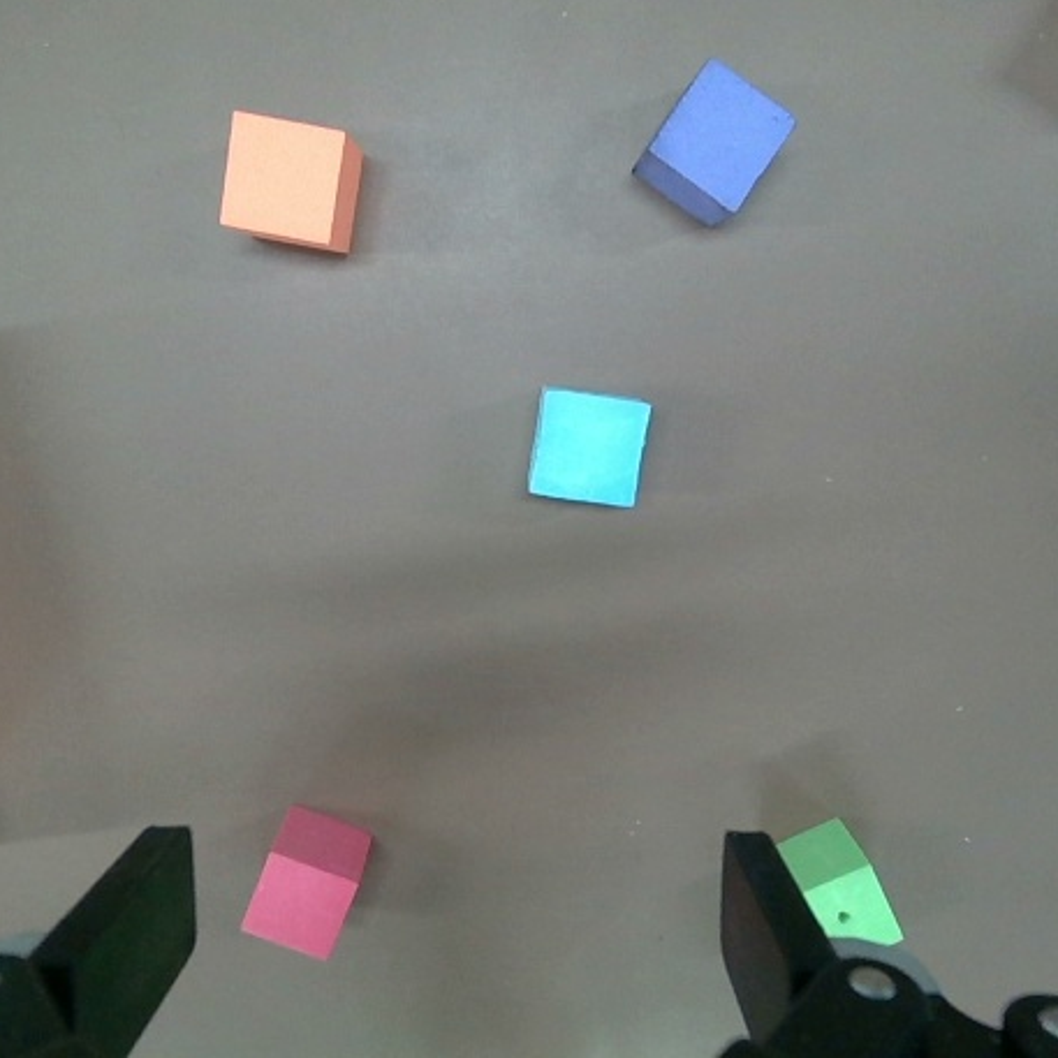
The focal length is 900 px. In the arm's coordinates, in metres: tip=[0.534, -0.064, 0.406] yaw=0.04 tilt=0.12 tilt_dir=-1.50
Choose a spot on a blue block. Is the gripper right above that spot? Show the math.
Blue block: at (725, 130)
Spot straight below the gripper: (499, 476)
Error right in the picture ≈ 0.126 m
Error up in the picture ≈ 0.193 m
Picture right, in the arm's axes = (cos(yaw), sin(yaw)) = (cos(0.04), sin(0.04)) = (0.999, 0.040)
Picture up, in the arm's axes = (-sin(yaw), cos(yaw)) = (-0.040, 0.999)
Move = error right × picture right + error up × picture up = 0.126 × (0.999, 0.040) + 0.193 × (-0.040, 0.999) = (0.118, 0.198) m
Goal = tip + move = (0.534, -0.064) + (0.118, 0.198) = (0.652, 0.134) m
Distance to move = √(0.118² + 0.198²) = 0.230 m
Lined up (within 0.02 m)? 0.230 ≥ 0.02, so no
